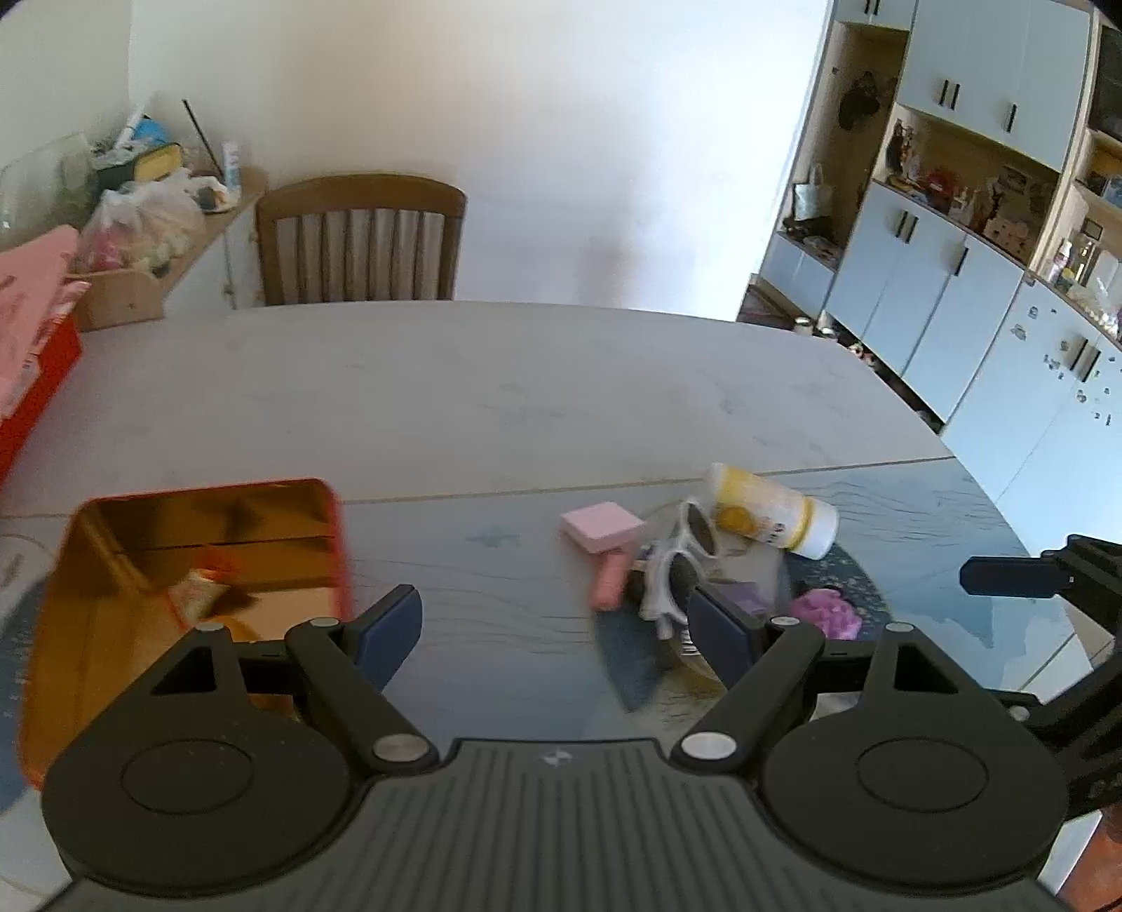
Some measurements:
[INFO] true width of the pink eraser block @ (602, 527): 4.6 centimeters.
[INFO] the pink eraser block @ (602, 527) distance to camera: 34.5 centimeters.
